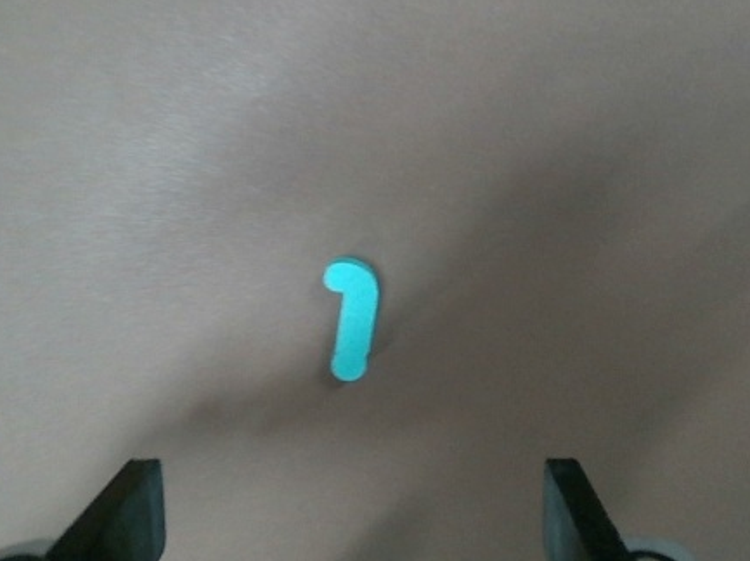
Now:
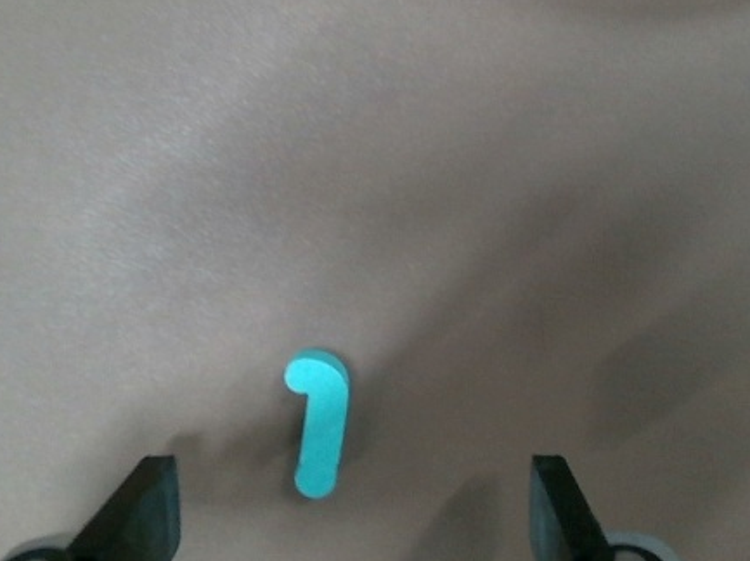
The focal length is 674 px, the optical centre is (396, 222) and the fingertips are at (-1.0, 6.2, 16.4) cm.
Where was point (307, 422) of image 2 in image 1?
[342, 316]
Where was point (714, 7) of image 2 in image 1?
out of view
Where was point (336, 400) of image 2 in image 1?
[368, 299]
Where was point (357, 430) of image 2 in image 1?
[385, 328]
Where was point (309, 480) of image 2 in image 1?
[343, 366]
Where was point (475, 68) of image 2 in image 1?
[489, 17]
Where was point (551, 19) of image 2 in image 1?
out of view
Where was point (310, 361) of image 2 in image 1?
[346, 264]
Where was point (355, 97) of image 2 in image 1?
[387, 42]
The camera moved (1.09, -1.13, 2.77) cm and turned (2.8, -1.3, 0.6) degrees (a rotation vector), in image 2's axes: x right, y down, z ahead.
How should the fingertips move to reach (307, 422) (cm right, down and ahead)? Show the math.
Match in image 1: (342, 316)
Lens distortion: small
Corrected for the turn = (342, 316) rotated by (-2.8, 1.3, -0.6) degrees = (358, 350)
Shift in y = 350 - 422 = -72 px
Pixels from centre = 350 - 222 = 128 px
Depth = (focal length * move down - pixels from centre * move ahead) / shift = (674 * (-1.13) - 128 * 2.77) / (-72) = (-761.62 - 354.56) / (-72) = -1116.18 / (-72) = 15.5 cm
Right of the camera = (x - centre x) * depth / focal length = (307 - 396) * 15.5 / 674 = -2.0 cm
Down from the camera = (y - centre y) * depth / focal length = (422 - 222) * 15.5 / 674 = 4.6 cm
From the fingertips = (right, down, depth) - fingertips = (-2.0, 4.6, 15.5) - (-1.0, 6.2, 16.4) = (-1.0, -1.6, -0.9) cm
Would the fingertips close on that exact spot? maybe
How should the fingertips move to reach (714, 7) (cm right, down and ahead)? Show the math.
Match in image 1: out of view, so can't triangulate
Depth by eye ≈ 16.3 cm
Right of the camera = (x - centre x) * depth / focal length = (714 - 396) * 16.3 / 674 = 7.7 cm
Down from the camera = (y - centre y) * depth / focal length = (7 - 222) * 16.3 / 674 = -5.2 cm
From the fingertips = (right, down, depth) - fingertips = (7.7, -5.2, 16.3) - (-1.0, 6.2, 16.4) = (8.7, -11.4, -0.1) cm
Would the fingertips close on that exact spot? no
